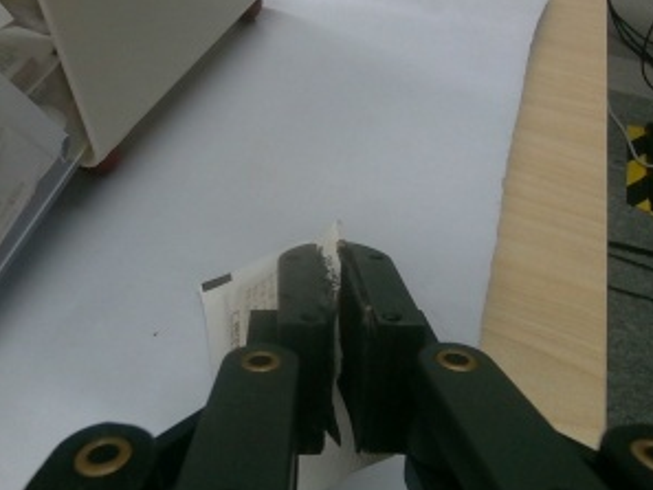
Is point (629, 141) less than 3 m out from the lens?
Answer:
Yep
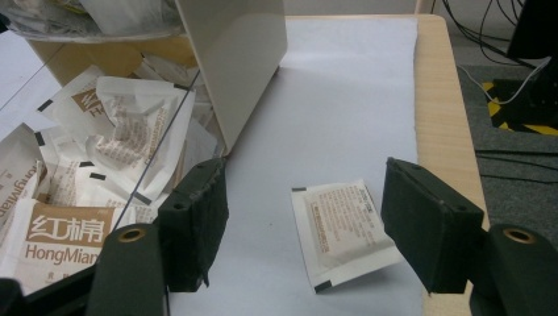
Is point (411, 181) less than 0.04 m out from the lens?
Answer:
Nope
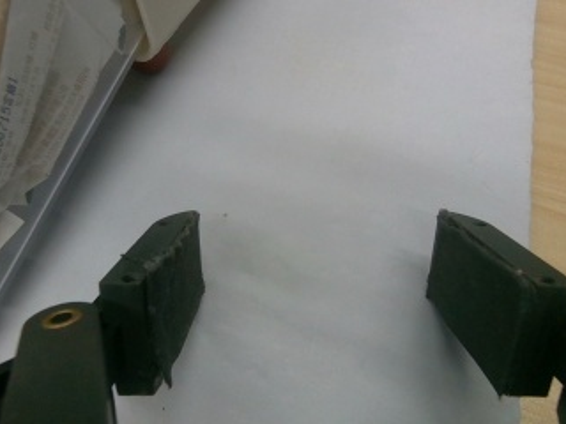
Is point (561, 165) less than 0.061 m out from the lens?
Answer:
Nope
